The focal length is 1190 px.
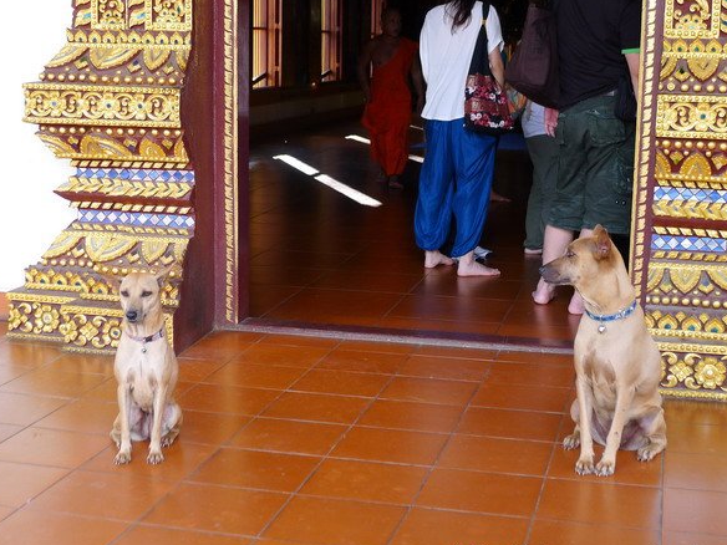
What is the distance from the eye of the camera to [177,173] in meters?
5.56

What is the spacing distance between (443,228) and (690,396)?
2.65m

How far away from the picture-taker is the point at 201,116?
222 inches

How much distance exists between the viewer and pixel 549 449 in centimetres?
436

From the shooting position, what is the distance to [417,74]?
37.1 feet

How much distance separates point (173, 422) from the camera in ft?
14.4

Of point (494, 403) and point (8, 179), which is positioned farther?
point (8, 179)

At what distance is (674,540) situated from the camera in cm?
358

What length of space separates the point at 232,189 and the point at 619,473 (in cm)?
252

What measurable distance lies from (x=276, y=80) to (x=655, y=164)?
14.8 metres

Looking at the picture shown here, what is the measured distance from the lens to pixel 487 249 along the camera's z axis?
803cm

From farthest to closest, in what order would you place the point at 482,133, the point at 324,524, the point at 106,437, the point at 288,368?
the point at 482,133, the point at 288,368, the point at 106,437, the point at 324,524

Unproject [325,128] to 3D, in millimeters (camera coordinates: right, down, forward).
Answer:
(-605, -2292, 18920)

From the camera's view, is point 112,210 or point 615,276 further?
point 112,210

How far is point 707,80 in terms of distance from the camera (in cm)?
482

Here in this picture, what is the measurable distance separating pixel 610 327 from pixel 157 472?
164 cm

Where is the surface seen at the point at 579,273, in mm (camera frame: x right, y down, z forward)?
(734, 2, 4037)

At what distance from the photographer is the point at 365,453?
4.30m

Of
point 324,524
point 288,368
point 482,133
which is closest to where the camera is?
point 324,524

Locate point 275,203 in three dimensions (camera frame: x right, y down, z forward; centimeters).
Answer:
(-76, -60, 1023)

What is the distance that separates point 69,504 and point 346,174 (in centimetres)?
878

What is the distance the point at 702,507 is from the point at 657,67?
198 centimetres

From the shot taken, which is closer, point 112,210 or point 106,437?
point 106,437
